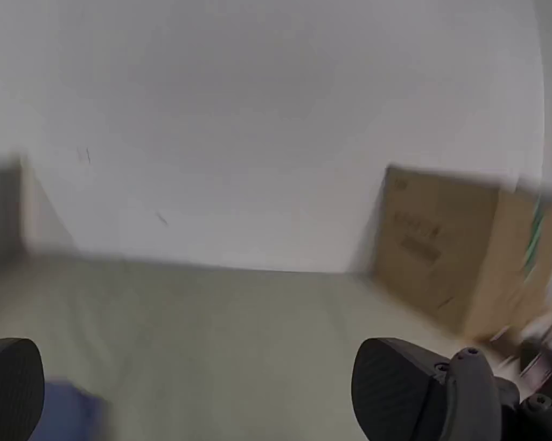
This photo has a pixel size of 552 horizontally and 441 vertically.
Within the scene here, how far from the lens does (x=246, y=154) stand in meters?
1.152

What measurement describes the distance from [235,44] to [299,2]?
345mm

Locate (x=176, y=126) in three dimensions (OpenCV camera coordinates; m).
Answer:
(-0.359, -0.354, 1.059)

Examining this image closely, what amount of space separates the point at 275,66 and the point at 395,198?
2.379 ft

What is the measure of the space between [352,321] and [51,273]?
1040mm

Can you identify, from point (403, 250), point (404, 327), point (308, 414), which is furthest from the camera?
point (403, 250)

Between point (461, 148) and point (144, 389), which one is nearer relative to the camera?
point (144, 389)

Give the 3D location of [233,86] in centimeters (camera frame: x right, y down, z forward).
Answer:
(-14.2, -50.5, 108.0)

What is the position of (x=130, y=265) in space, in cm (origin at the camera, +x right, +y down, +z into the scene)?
(-55.4, 18.4, 108.3)

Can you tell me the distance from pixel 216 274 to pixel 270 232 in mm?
284

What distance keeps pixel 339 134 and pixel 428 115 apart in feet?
1.665

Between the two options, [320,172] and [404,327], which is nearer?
[404,327]

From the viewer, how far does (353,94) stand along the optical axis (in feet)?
3.961

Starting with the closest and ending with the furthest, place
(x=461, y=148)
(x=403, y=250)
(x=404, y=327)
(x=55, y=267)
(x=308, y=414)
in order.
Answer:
(x=308, y=414) < (x=404, y=327) < (x=55, y=267) < (x=403, y=250) < (x=461, y=148)

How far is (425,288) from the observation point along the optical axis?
3.455 ft

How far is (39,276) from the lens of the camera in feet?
2.850

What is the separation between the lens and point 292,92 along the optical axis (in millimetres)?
1142

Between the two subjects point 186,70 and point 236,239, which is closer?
point 186,70

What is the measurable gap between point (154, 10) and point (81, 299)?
1.089 meters

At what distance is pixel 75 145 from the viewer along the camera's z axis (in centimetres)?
96.8

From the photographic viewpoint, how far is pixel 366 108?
1235 millimetres

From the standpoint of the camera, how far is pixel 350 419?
484 mm

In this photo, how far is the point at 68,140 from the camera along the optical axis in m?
0.955
